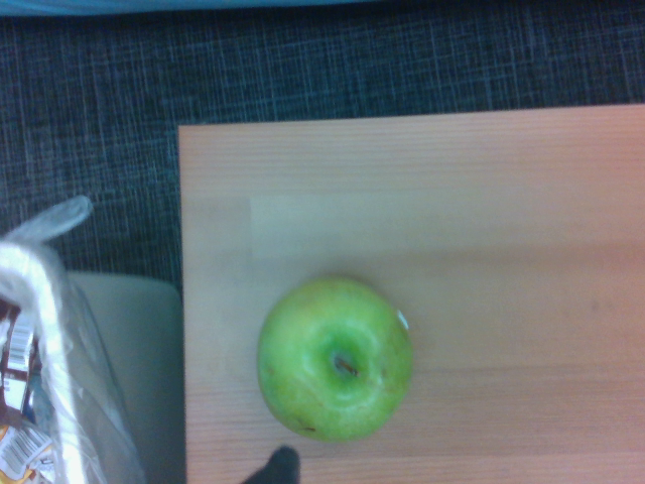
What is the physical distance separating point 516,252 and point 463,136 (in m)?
0.07

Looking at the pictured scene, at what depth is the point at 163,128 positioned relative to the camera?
79.5 cm

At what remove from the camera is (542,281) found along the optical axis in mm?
310

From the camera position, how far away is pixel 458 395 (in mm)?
306

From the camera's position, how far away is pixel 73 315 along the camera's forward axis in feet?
1.31

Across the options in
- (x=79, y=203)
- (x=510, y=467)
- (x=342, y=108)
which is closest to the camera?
(x=510, y=467)

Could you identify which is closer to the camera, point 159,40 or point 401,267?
point 401,267

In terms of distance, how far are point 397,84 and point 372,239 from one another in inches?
20.14

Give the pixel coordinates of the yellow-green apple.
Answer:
[335, 358]

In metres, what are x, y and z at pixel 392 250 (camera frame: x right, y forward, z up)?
(0.035, 0.316, -0.008)

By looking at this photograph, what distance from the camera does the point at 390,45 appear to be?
0.79m

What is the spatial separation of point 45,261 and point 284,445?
0.21m

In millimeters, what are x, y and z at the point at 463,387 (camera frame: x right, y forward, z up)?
(69, 307, -76)

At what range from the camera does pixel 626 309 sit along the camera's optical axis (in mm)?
307

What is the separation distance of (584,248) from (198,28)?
2.077 feet

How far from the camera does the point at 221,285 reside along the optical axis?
31.8 cm

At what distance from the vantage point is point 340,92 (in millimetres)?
786
